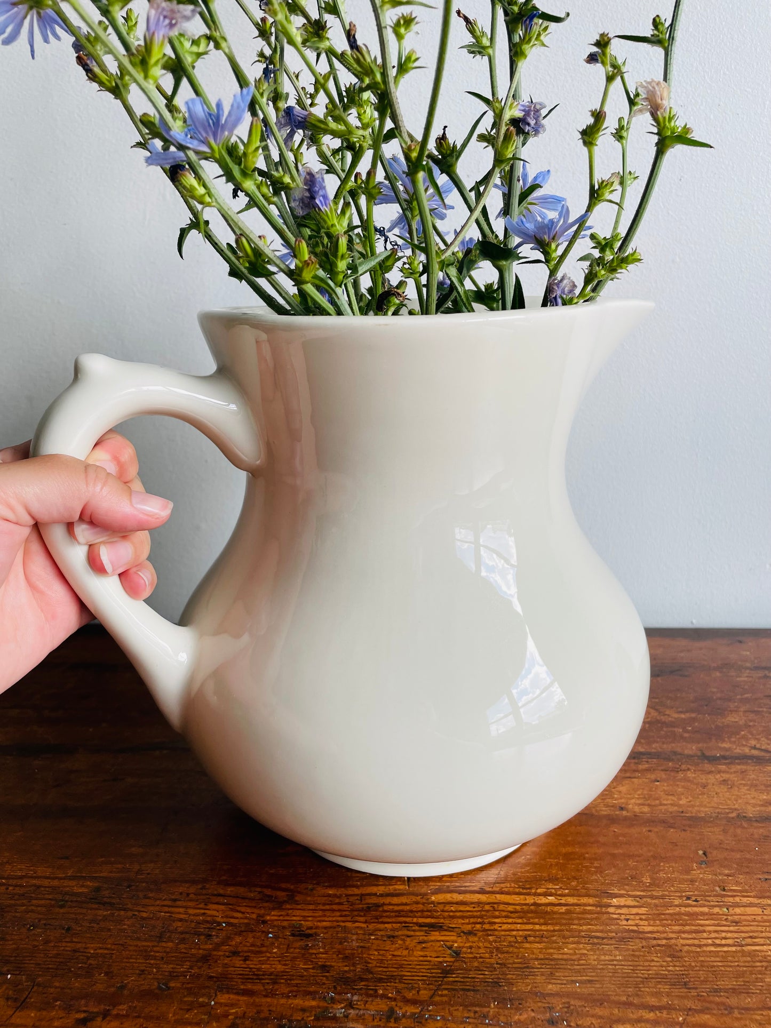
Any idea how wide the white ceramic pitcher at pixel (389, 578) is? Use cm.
21.3 centimetres.
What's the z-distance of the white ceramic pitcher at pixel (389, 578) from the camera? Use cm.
42.5 centimetres.
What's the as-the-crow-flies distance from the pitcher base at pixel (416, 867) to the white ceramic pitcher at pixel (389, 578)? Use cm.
13.2 centimetres.
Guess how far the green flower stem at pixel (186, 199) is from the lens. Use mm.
397 millimetres.
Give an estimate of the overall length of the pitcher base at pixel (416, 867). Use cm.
8.3 centimetres.
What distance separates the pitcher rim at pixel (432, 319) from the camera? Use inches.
15.5 inches.
